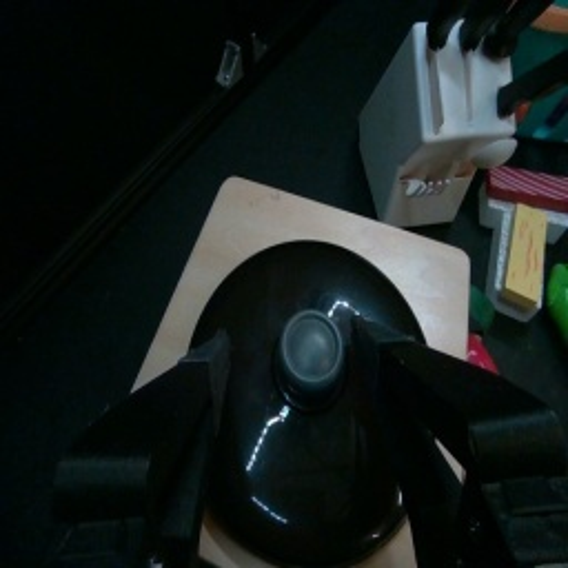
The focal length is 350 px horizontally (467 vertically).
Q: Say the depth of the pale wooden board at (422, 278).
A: About 172 mm.
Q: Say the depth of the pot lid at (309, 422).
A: About 130 mm.
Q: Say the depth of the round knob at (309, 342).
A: About 129 mm.
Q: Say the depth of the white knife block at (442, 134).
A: About 225 mm.
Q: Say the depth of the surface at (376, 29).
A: About 429 mm.
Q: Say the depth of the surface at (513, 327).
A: About 273 mm.
